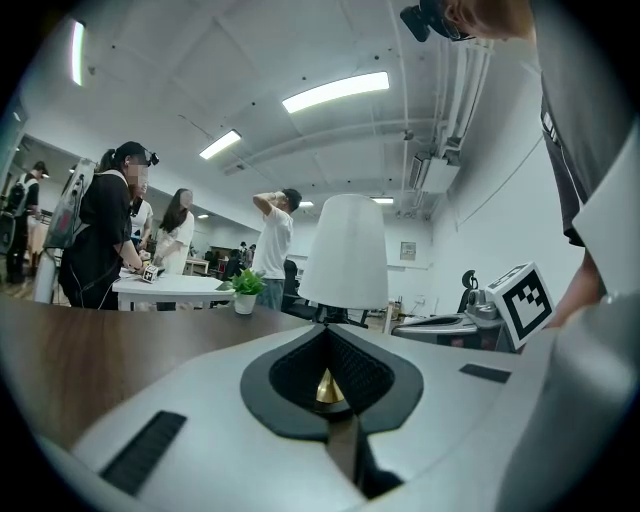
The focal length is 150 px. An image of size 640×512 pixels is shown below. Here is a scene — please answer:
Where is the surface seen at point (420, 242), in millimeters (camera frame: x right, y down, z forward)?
(2945, -340, 4003)

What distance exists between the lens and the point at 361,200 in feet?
0.712

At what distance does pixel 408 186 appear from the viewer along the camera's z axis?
3121 millimetres

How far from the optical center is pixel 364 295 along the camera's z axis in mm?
188

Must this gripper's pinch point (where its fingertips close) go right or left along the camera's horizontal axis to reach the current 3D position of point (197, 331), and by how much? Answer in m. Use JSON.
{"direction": "left", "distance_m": 0.416}

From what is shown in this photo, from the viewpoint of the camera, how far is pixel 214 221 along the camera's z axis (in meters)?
5.306

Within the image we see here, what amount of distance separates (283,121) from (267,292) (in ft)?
9.416

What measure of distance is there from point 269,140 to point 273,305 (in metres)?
3.209

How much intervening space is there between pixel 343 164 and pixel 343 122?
106.7 cm

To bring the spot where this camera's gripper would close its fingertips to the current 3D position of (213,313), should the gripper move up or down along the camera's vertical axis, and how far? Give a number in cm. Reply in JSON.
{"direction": "down", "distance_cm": 21.1}

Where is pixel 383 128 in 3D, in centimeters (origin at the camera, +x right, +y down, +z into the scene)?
(103.7, -209.4, 197.7)

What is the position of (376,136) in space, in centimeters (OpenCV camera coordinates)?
(92.0, -196.0, 205.6)

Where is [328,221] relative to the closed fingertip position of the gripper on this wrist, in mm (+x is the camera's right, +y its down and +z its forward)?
(3, -103, 115)

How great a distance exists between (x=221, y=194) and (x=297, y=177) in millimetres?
2206

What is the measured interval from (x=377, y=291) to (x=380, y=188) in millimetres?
4003

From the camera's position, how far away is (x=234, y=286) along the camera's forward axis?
0.635 meters

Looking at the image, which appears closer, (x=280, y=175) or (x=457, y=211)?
(x=457, y=211)

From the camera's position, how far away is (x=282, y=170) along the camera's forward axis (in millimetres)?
3566

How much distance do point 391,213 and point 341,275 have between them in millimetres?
4903

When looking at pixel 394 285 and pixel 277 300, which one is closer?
pixel 277 300

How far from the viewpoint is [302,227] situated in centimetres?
523.4

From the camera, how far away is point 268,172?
369.6 cm

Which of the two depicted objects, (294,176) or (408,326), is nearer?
(408,326)

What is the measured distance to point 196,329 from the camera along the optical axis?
392 mm

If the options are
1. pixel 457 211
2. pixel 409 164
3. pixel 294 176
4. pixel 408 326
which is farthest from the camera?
pixel 294 176

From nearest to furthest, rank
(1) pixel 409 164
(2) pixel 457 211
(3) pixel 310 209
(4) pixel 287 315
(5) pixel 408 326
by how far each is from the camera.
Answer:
(5) pixel 408 326 < (4) pixel 287 315 < (2) pixel 457 211 < (1) pixel 409 164 < (3) pixel 310 209

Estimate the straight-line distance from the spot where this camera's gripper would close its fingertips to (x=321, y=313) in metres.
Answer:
1.480
